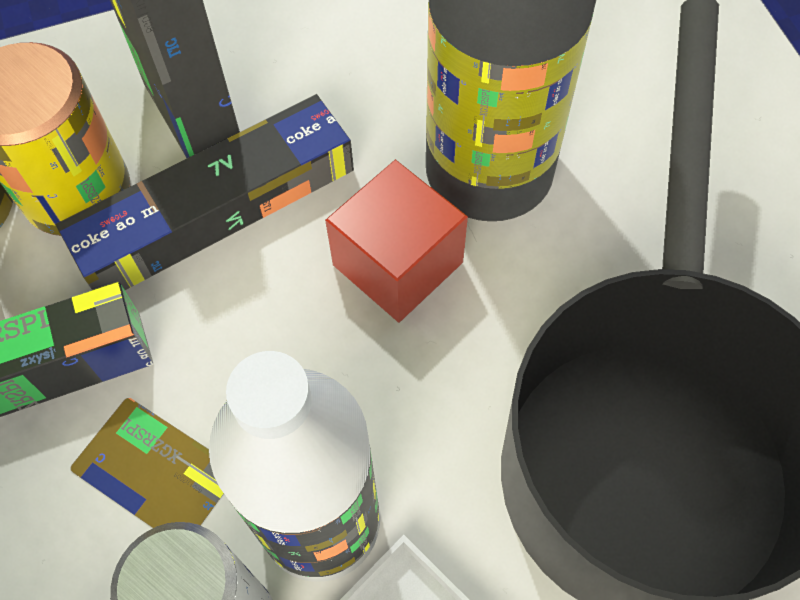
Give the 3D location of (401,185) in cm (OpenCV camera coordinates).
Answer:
(0.1, -6.9, 55.9)

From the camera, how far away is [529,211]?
619mm

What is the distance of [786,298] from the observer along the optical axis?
58.8 centimetres

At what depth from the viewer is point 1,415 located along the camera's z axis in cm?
55.9

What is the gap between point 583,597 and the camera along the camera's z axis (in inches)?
19.52

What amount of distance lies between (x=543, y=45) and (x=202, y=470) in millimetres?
305

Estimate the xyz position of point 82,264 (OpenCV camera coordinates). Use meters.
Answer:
(-0.193, -0.022, 0.565)

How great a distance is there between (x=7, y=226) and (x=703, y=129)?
44.5 cm

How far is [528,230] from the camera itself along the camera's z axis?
613mm

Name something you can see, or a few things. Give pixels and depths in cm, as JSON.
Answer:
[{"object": "can", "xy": [53, 137], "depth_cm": 52.8}, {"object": "card", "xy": [150, 468], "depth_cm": 54.5}]

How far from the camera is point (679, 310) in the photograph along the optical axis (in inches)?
20.61

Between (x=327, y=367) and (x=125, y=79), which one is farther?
(x=125, y=79)

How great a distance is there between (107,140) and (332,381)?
27.1 centimetres

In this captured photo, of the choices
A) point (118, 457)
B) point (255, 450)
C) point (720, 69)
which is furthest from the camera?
point (720, 69)

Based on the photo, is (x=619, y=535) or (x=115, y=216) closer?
(x=619, y=535)

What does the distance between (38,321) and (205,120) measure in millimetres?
162

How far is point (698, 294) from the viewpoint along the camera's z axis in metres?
0.50

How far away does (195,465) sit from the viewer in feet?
1.79
